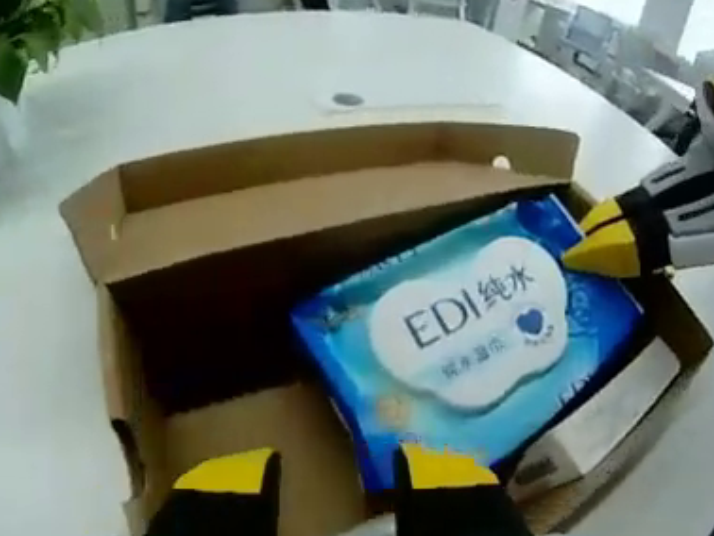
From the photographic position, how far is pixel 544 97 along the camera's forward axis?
2.103 ft

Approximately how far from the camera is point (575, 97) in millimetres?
701

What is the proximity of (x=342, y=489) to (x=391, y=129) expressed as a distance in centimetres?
29.3

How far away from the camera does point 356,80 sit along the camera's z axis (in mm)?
539

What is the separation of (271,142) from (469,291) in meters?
0.200

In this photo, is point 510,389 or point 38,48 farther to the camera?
point 38,48

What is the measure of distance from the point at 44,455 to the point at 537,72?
39.72 inches

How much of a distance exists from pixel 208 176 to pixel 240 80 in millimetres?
293

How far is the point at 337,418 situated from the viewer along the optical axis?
20.8 centimetres

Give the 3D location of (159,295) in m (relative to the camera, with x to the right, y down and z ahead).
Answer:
(-0.086, 0.012, 0.159)

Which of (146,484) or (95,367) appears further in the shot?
(95,367)

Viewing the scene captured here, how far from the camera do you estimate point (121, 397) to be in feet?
0.376

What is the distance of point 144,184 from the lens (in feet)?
0.875

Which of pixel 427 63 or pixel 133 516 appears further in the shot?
pixel 427 63

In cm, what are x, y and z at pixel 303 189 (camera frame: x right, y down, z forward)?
(-4.0, -5.8, 29.0)

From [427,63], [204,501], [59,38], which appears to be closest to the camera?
[204,501]

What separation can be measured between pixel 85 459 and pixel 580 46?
5.056 metres

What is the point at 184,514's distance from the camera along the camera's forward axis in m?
0.061

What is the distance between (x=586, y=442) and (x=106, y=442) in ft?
0.810

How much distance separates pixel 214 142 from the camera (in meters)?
0.383

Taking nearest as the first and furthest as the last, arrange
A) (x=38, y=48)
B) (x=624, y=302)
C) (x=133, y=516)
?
(x=133, y=516), (x=624, y=302), (x=38, y=48)

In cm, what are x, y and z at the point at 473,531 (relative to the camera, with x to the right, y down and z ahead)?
(2.5, 5.4, 6.7)

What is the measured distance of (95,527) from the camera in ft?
0.465
